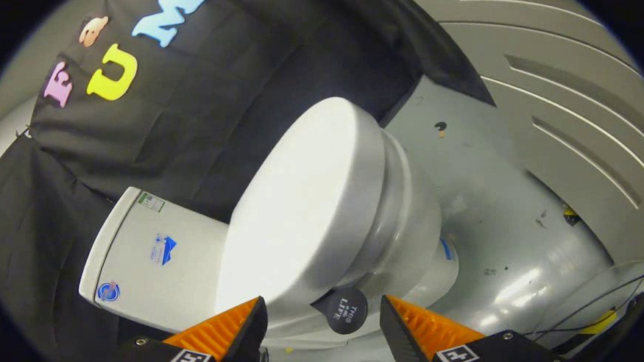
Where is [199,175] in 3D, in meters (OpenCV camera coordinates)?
(-0.551, -0.039, 0.987)

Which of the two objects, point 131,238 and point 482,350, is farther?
point 131,238

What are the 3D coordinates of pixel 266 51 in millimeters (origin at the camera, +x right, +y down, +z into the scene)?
(-214, -586, 796)

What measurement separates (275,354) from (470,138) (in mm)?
992

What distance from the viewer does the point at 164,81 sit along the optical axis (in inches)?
30.45

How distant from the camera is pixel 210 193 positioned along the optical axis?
1.037 m

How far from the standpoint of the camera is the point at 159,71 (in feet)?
2.455

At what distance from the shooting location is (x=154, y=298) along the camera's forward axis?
11.50 inches

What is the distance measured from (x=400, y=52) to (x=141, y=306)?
1.249 meters

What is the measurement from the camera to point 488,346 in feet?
0.181

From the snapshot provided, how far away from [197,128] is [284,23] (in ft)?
1.990

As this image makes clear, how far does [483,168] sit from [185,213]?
0.747 m

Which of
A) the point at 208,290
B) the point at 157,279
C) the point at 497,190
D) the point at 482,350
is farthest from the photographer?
the point at 497,190

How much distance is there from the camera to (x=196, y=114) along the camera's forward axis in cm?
86.7

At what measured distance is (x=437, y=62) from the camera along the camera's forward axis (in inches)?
31.77

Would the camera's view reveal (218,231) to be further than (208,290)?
Yes

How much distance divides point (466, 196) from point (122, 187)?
1.352 m

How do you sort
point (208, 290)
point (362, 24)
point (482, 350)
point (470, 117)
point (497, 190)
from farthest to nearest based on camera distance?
point (362, 24) → point (470, 117) → point (497, 190) → point (208, 290) → point (482, 350)

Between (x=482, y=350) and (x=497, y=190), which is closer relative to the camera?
(x=482, y=350)

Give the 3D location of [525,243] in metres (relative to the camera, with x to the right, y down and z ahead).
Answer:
(0.416, 0.134, 0.343)

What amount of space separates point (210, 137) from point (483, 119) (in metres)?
1.009

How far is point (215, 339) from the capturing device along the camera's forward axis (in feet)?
0.271

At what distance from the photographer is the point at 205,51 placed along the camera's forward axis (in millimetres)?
751
